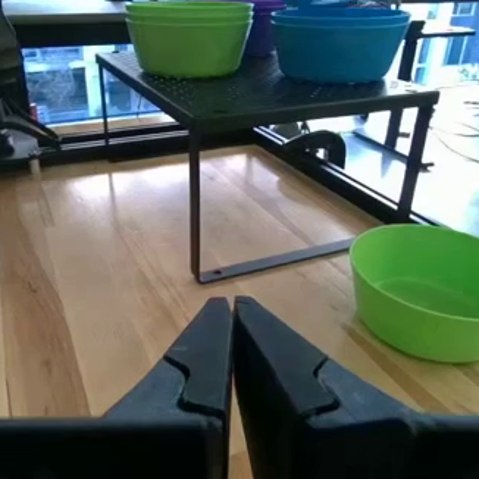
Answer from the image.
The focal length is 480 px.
To centre the green bowl near (447, 291) in a zoomed-in view, which direction should the image itself be dragged, right or left?
left
Would a person facing the camera need to reach to their left to get the green bowl near (447, 291)?
yes
